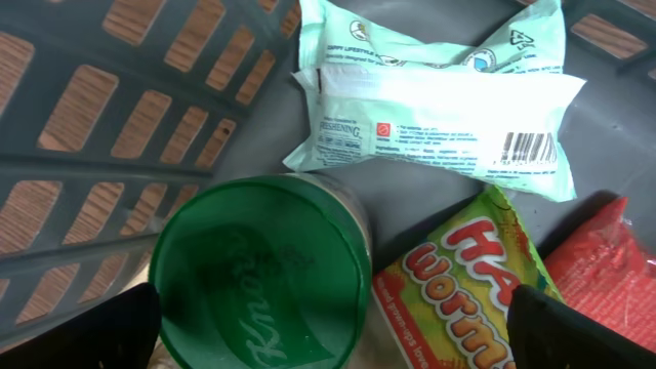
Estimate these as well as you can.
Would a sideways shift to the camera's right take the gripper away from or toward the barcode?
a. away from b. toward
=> b.
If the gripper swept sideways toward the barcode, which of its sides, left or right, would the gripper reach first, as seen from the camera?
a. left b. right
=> a.
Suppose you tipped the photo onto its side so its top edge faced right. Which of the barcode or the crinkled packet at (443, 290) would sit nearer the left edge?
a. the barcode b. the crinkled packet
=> b.
